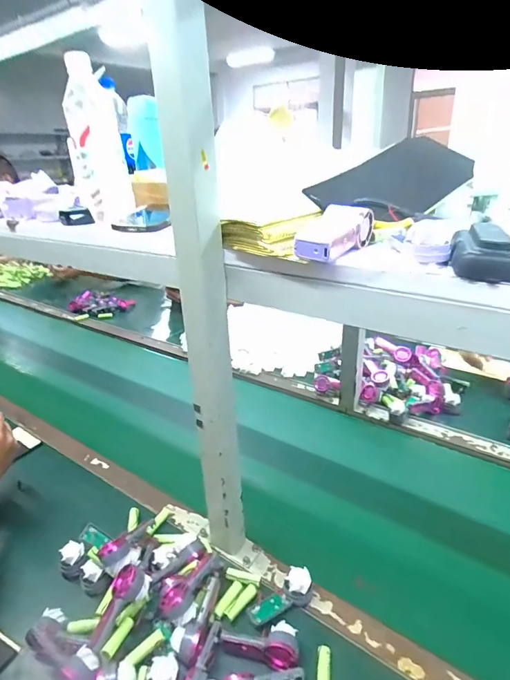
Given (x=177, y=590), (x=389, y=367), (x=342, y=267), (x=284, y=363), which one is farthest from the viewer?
(x=284, y=363)

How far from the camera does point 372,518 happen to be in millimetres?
793

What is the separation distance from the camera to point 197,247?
432 mm

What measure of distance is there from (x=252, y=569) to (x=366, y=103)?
2.503 feet

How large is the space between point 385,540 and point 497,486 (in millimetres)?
227

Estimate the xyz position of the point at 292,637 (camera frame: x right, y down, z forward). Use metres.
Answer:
(0.045, 0.355, 0.497)

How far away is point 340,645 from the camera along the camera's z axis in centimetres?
50.0

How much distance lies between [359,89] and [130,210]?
432 millimetres

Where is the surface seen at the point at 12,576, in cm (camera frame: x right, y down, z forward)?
(-39.3, 38.3, 67.3)

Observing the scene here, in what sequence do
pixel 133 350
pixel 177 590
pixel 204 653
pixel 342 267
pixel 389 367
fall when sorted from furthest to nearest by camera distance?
1. pixel 133 350
2. pixel 389 367
3. pixel 177 590
4. pixel 204 653
5. pixel 342 267

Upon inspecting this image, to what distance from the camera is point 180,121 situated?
37.9 centimetres

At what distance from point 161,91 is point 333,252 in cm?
21.2

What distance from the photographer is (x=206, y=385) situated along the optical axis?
19.89 inches

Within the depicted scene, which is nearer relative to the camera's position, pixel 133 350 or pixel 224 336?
pixel 224 336

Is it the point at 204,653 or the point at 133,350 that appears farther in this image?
the point at 133,350

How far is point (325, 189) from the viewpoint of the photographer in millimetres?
493

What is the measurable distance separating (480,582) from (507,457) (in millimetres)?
228

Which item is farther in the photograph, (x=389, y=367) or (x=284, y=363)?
(x=284, y=363)

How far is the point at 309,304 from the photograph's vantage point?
0.447m

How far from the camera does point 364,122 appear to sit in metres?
0.714

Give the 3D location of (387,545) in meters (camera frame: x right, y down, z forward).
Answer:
(0.247, 0.384, 0.777)

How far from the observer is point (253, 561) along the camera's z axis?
0.611 metres

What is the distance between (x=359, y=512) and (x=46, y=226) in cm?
80.5
